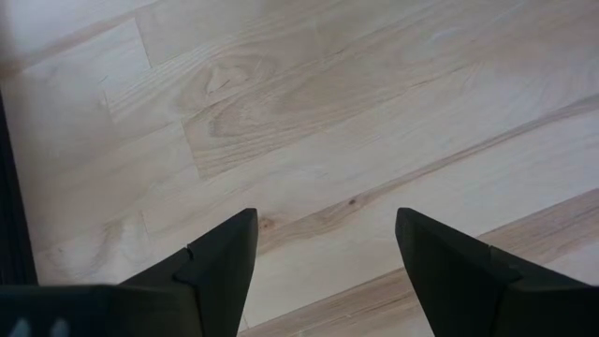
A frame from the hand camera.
[INFO] measured depth of the surface at (x=29, y=274) (inches): 8
[INFO] measured depth of the surface at (x=382, y=43) (inches): 8
[INFO] measured depth of the surface at (x=360, y=92) (inches): 8
[INFO] measured depth of the surface at (x=415, y=50) (inches): 8
[INFO] measured depth of the surface at (x=517, y=102) (inches): 7
[INFO] measured depth of the surface at (x=200, y=285) (inches): 2
[INFO] the surface at (x=65, y=40) depth (inches): 9
